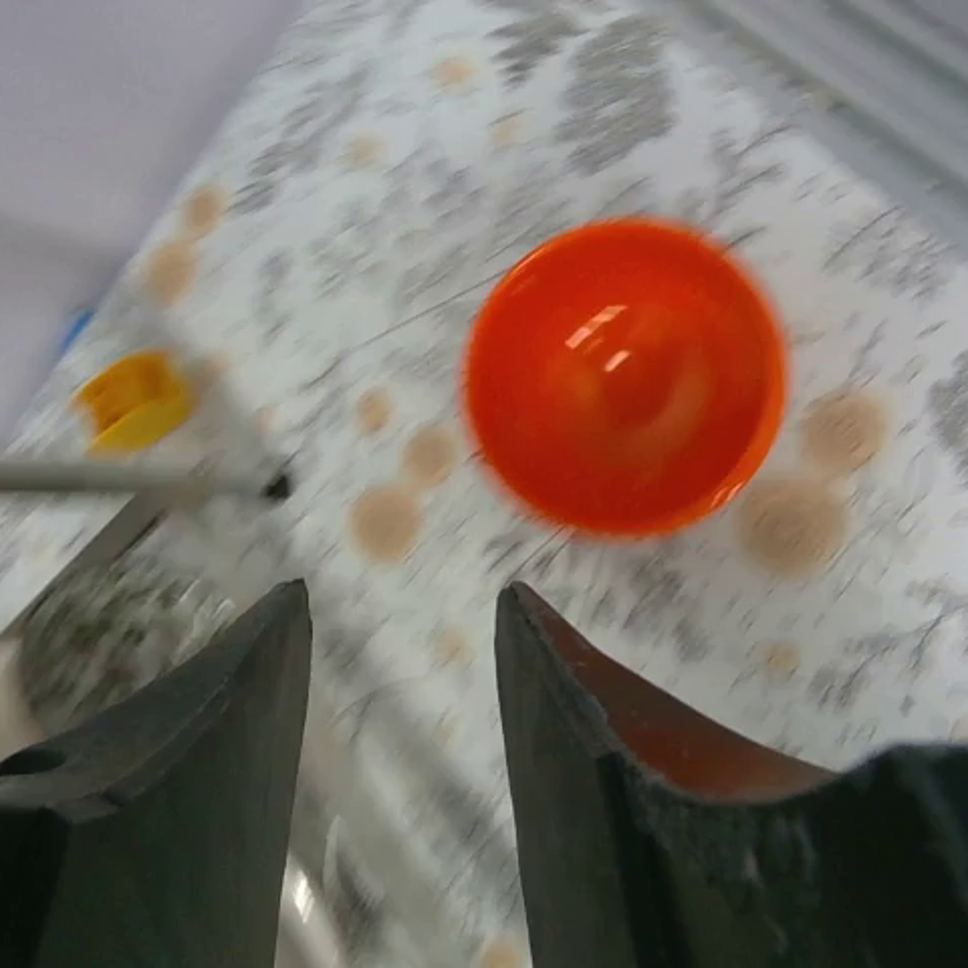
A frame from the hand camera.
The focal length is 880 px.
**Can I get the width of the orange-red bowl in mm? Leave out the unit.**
108

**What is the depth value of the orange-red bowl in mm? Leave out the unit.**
330

